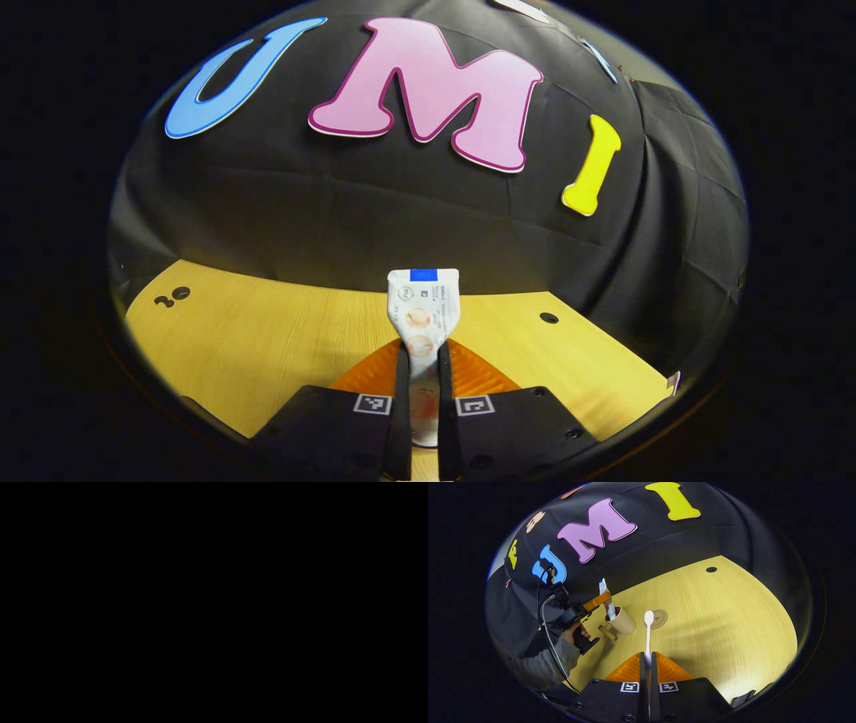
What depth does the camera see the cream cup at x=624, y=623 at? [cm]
36.2 cm
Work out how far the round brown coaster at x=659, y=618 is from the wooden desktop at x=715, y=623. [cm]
18.7 cm
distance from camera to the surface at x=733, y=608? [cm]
23.4 cm
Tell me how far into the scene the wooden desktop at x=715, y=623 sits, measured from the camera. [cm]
24.2 cm
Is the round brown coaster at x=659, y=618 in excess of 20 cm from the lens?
yep
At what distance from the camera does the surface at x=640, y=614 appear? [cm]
44.7 cm
